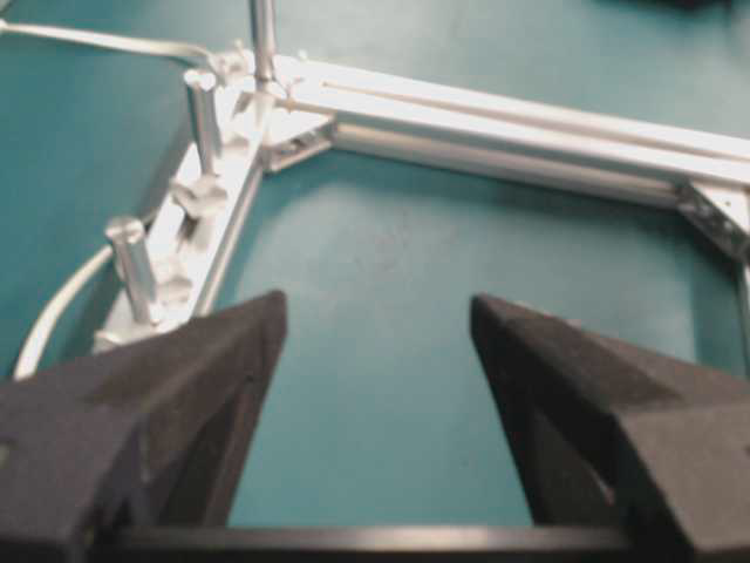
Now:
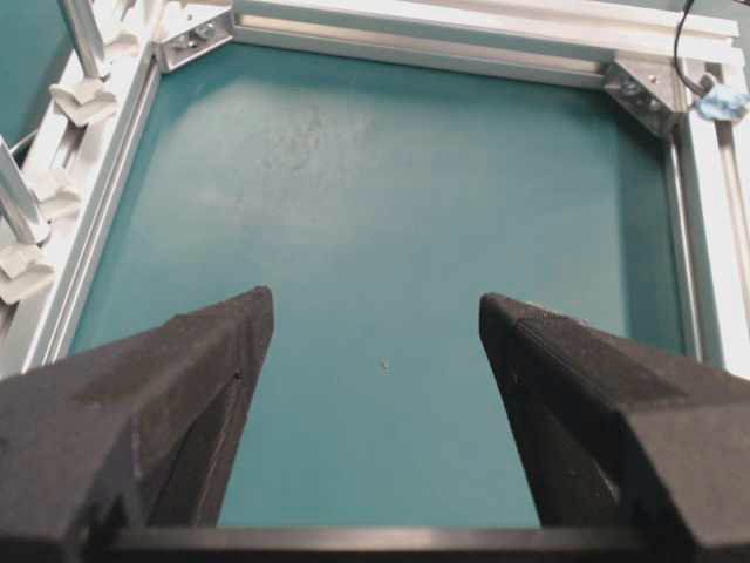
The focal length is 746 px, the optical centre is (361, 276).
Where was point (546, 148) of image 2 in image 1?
[623, 262]
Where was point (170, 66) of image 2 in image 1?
[273, 167]
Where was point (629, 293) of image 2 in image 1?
hidden
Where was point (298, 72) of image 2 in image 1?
[389, 178]
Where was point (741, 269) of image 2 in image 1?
out of view
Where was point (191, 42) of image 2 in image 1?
[293, 147]
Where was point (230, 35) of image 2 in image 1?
[328, 142]
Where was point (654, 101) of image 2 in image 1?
[728, 223]
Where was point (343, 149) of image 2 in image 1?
[430, 252]
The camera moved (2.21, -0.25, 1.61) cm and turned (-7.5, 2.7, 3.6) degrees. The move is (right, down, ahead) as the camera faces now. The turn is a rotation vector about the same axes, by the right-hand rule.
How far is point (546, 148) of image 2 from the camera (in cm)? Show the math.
In image 1: (623, 262)
Lens distortion: small
Corrected for the turn = (623, 262) rotated by (7.5, -2.7, -3.6) degrees = (583, 149)
Disparity in x = 583 − 546 = 37 px
Pixels from centre = 583 − 361 = 222 px
Depth = (focal length × move right − pixels from centre × move ahead) / disparity = (746 × 2.21 − 222 × 1.61) / 37 = (1648.66 − 357.42) / 37 = 1291.24 / 37 = 34.9 cm
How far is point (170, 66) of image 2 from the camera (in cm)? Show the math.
In image 1: (273, 167)
Lens distortion: small
Corrected for the turn = (273, 167) rotated by (7.5, -2.7, -3.6) degrees = (224, 71)
Disparity in x = 224 − 170 = 54 px
Pixels from centre = 224 − 361 = -137 px
Depth = (focal length × move right − pixels from centre × move ahead) / disparity = (746 × 2.21 − (-137) × 1.61) / 54 = (1648.66 − (-220.57)) / 54 = 1869.23 / 54 = 34.6 cm
